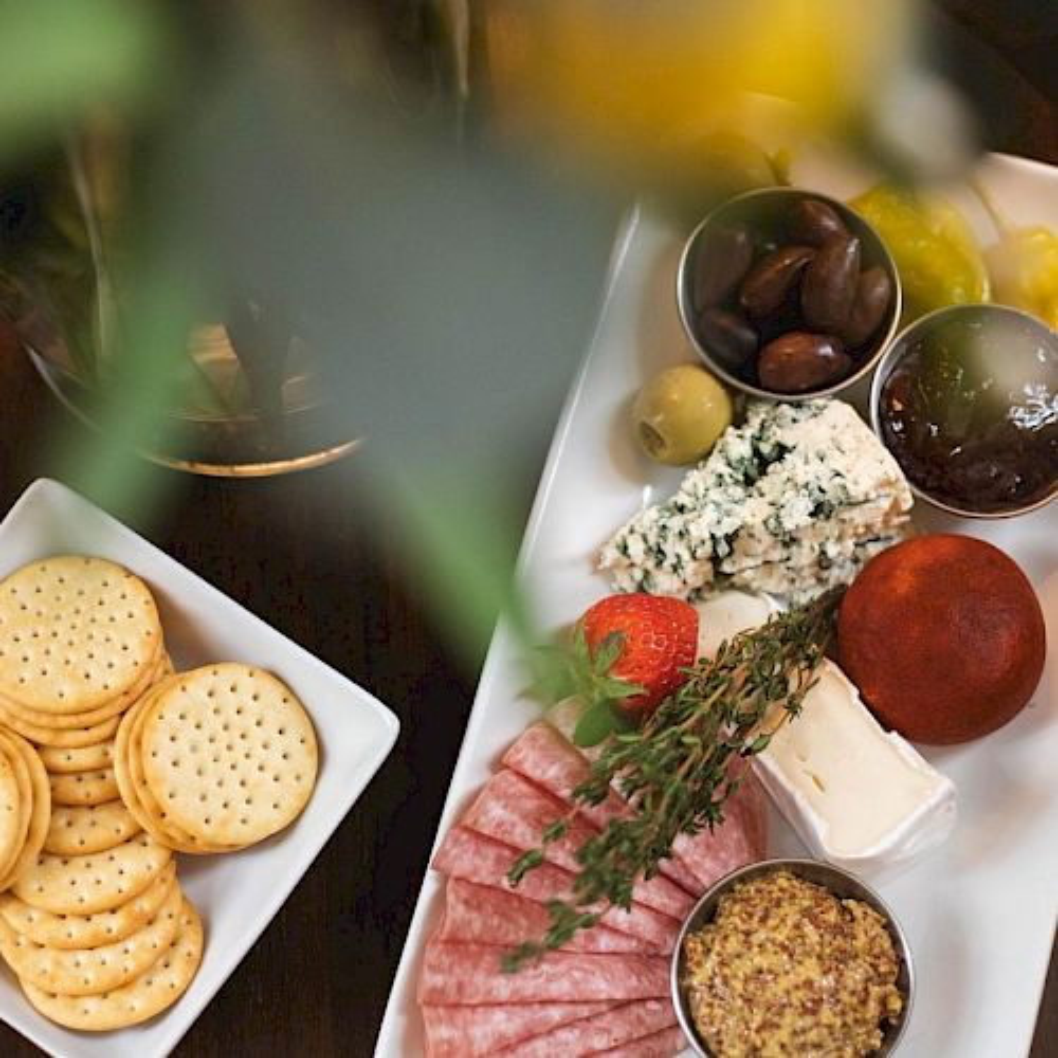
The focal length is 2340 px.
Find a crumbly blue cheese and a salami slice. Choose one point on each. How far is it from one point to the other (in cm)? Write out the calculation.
Crumbly blue cheese: pixel (769, 511), depth ≈ 66.2 cm
Salami slice: pixel (538, 976), depth ≈ 66.0 cm
Offset in the image plane ≈ 14.7 cm
Depth offset = 66.2 − 66.0 = 0.2 cm
Total distance = √(offset in the image plane² + depth offset²) = √(14.7² + 0.2²) = 14.7 cm
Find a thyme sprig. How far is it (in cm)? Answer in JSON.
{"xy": [682, 762], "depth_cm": 62.2}
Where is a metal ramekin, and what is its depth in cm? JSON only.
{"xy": [767, 223], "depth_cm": 66.1}
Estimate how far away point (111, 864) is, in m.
0.66
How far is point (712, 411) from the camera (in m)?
0.67
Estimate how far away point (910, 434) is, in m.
0.67
